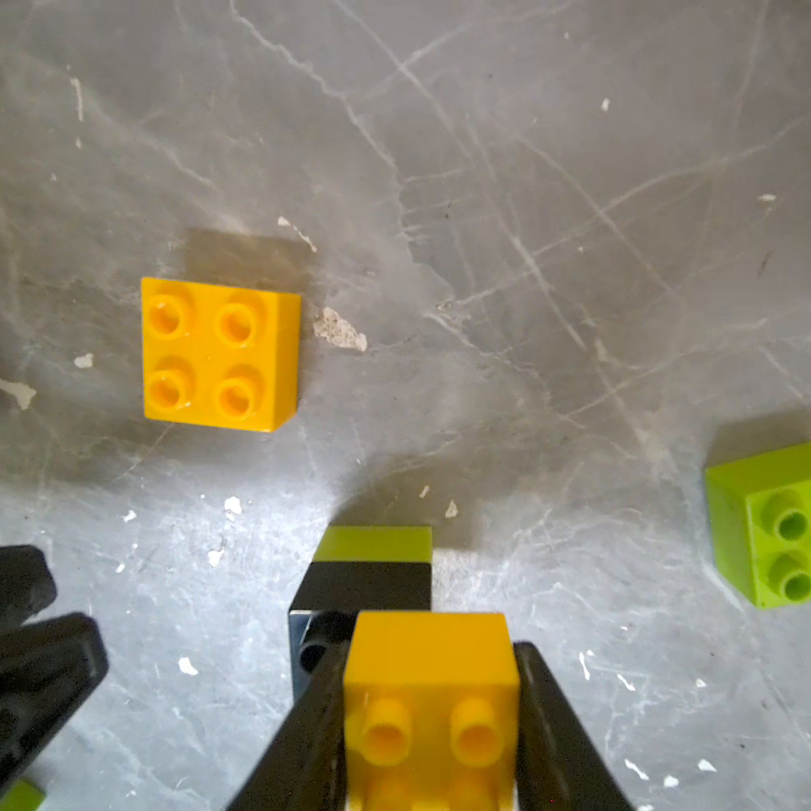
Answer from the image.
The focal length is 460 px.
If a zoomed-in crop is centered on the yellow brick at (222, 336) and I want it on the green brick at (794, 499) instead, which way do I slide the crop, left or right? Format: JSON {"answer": "right"}
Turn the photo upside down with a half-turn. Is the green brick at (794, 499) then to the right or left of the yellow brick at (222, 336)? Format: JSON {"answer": "left"}
